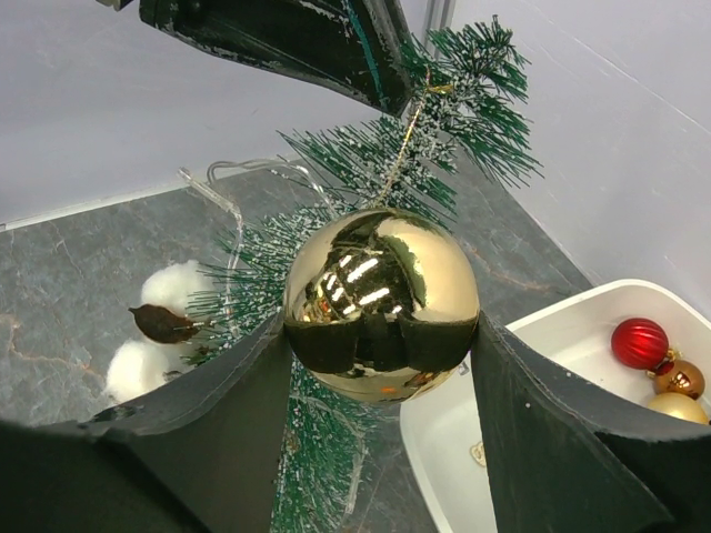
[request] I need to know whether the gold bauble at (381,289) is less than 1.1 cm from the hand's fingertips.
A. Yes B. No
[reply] B
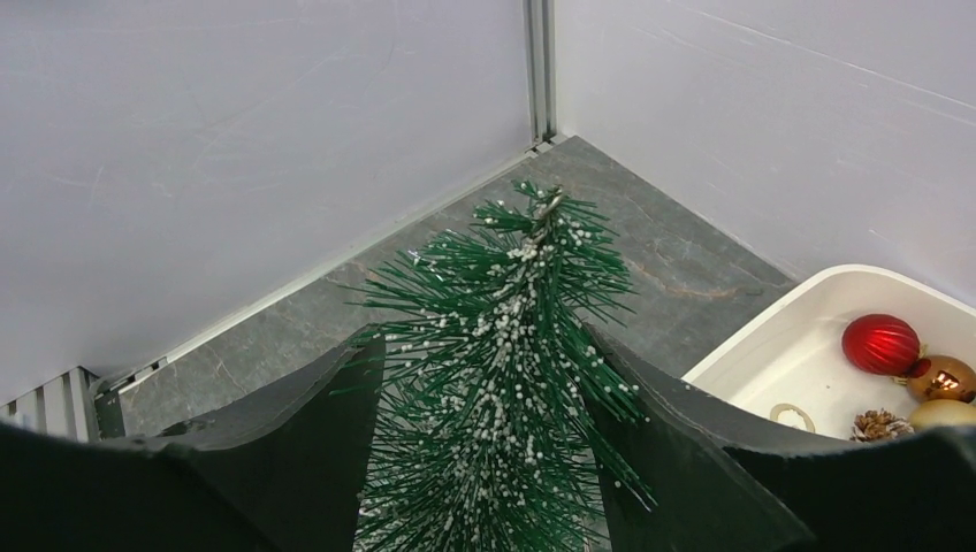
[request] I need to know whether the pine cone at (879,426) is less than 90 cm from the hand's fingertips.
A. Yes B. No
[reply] A
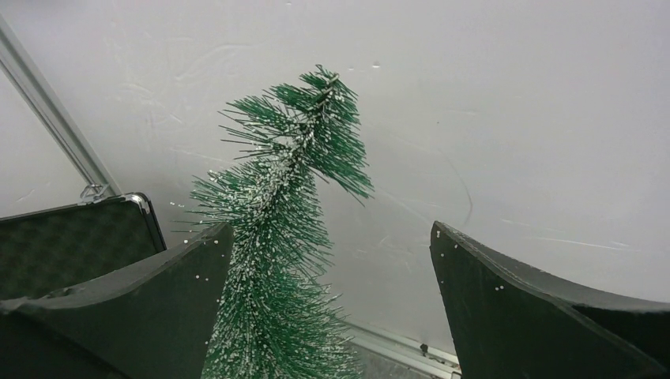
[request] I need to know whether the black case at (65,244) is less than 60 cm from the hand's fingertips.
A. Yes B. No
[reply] A
